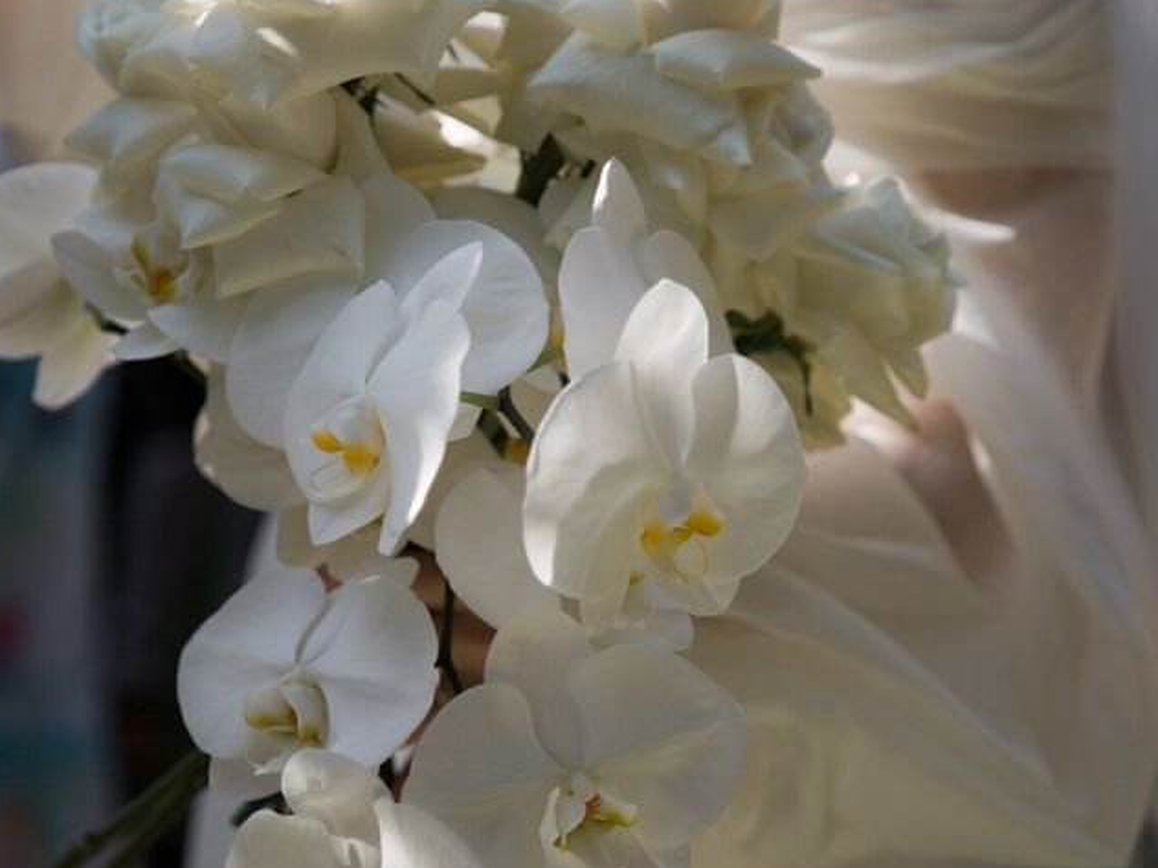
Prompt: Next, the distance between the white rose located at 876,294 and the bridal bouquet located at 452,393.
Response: 22 cm

